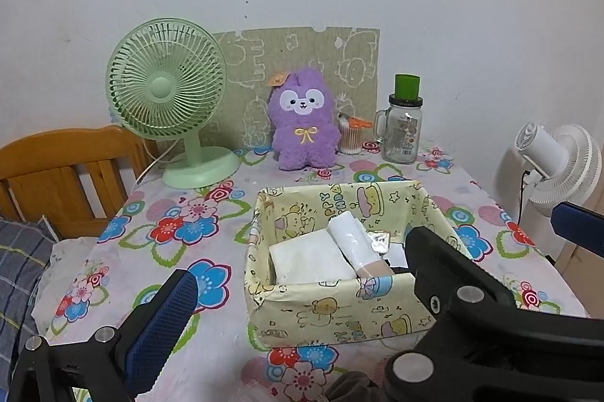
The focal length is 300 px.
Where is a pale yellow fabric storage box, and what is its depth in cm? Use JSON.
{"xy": [345, 310], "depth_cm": 22.3}
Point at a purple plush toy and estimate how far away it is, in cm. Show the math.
Pixel: (300, 109)
Opposite edges: (273, 123), (333, 115)
Span in pixels = √((333 − 273)² + (123 − 115)²) = 61 px
Physical span ≈ 12.4 cm
Depth = focal length × physical span ÷ span in pixels = 300 × 12.4 ÷ 61 = 61.0 cm
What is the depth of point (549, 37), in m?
0.62
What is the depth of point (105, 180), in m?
0.66
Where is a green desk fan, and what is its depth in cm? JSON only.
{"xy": [167, 73], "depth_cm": 39.0}
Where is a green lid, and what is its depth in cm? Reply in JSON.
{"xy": [407, 83], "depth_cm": 53.8}
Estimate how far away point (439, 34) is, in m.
0.61
